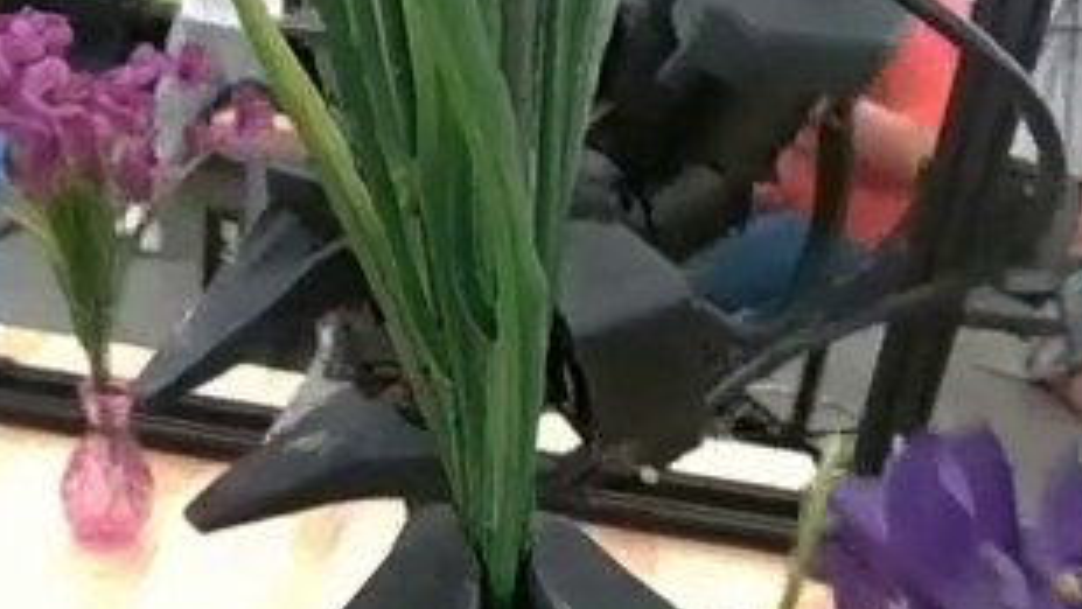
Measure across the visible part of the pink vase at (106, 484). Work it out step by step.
Real span ≈ 10.9 cm
Endpoints: (106, 383), (106, 547)
Apparent span = 547 - 383 = 164 px
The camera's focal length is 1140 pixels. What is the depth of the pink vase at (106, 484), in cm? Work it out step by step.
Distance = focal length · real span / apparent span = 1140 · 10.9 / 164 = 75.8 cm
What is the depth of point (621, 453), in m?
0.300
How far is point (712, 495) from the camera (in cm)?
88.1
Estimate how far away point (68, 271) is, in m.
0.645
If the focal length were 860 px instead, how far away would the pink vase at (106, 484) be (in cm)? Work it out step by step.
Distance = focal length · real span / apparent span = 860 · 10.9 / 164 = 57.2 cm
